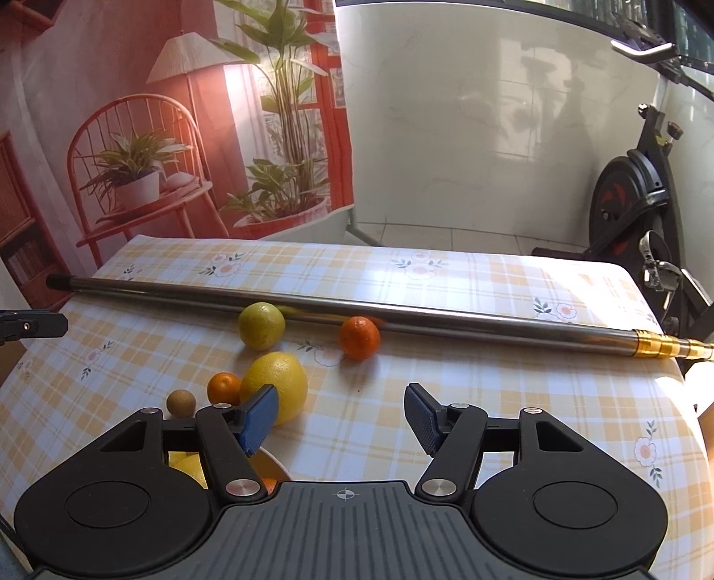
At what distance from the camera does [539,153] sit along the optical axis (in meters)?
1.052

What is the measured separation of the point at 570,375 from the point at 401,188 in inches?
47.69

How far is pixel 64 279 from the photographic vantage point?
0.480 m

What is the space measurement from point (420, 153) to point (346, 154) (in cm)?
33.2

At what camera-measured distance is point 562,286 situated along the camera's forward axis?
14.37 inches

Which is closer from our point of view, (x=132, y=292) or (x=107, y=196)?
(x=132, y=292)

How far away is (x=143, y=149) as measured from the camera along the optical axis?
2.418ft

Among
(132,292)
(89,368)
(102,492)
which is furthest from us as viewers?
(132,292)

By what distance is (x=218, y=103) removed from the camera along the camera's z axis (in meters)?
0.777

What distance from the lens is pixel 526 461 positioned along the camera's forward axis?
0.200 ft

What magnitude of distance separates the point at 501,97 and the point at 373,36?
52.8cm

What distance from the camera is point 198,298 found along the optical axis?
385mm

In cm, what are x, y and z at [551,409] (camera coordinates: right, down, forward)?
(18.7, 8.6, 24.7)

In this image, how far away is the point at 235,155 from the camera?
90.4cm

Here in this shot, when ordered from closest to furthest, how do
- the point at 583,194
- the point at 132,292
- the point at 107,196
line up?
the point at 132,292 < the point at 107,196 < the point at 583,194

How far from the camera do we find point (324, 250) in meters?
0.477

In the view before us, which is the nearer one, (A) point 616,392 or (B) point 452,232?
(A) point 616,392

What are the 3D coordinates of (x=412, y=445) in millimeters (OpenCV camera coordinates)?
(57, 105, 249)

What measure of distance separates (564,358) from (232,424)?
0.320 meters

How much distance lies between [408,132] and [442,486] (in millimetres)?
1347

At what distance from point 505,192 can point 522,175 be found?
0.109 metres

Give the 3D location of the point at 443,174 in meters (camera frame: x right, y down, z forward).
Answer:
(0.417, -0.566, 1.242)

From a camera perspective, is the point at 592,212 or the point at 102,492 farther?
the point at 592,212
